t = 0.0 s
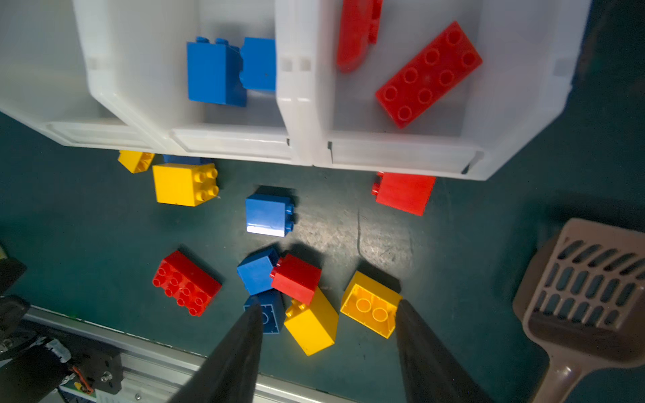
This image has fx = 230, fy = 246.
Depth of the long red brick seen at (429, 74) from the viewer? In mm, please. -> approximately 154 millimetres
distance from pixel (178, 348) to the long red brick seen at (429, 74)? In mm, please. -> approximately 390 millimetres
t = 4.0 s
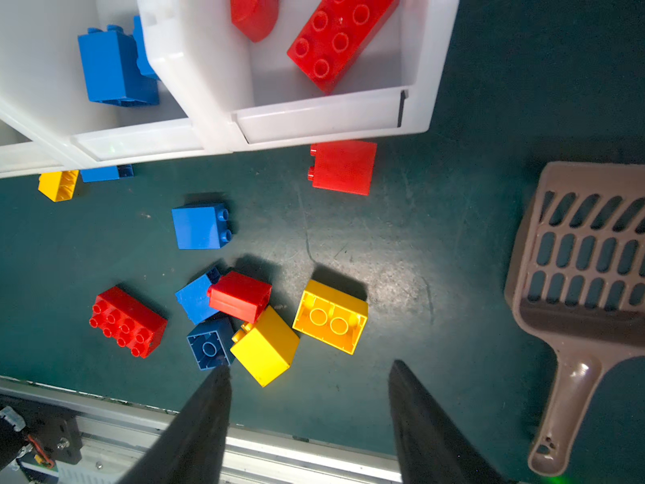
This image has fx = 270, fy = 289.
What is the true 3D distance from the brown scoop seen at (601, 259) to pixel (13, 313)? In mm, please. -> approximately 543 millimetres
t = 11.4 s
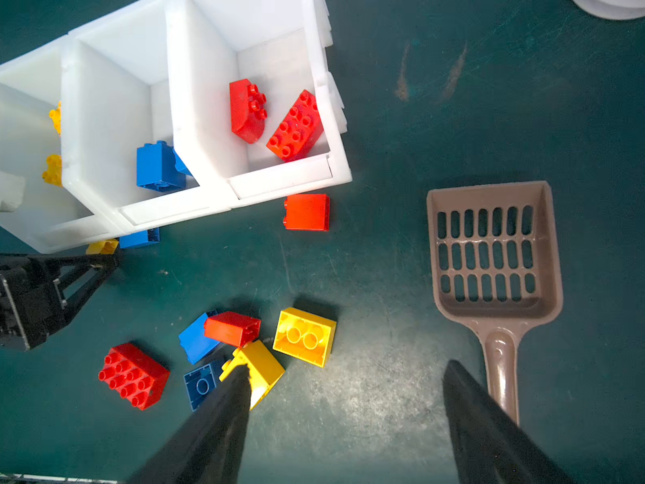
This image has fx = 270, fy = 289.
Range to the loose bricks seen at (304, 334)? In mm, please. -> approximately 243 millimetres
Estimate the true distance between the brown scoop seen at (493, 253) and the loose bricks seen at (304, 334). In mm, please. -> approximately 172 millimetres
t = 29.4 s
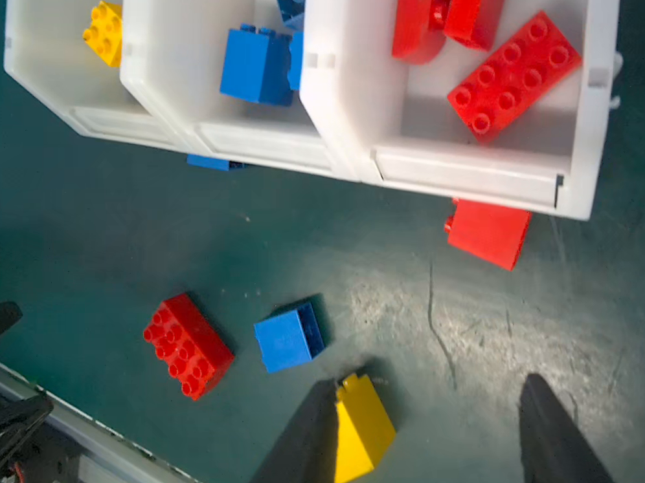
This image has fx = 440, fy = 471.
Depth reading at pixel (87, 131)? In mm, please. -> approximately 356 millimetres
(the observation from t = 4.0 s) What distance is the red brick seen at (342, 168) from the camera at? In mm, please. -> approximately 179 millimetres
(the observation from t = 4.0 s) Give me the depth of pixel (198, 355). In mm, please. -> approximately 235 millimetres
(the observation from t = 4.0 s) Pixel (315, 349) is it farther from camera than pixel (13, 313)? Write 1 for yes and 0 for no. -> 0
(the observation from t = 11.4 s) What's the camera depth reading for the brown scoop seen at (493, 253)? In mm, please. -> approximately 219 millimetres
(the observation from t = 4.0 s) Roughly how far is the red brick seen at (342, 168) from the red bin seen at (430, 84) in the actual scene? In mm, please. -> approximately 68 millimetres
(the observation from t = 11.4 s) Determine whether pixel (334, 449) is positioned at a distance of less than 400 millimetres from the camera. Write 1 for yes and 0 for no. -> 1
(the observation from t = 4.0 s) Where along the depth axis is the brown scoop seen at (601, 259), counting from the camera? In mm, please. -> approximately 184 millimetres
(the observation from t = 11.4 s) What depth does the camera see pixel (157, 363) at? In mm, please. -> approximately 313 millimetres
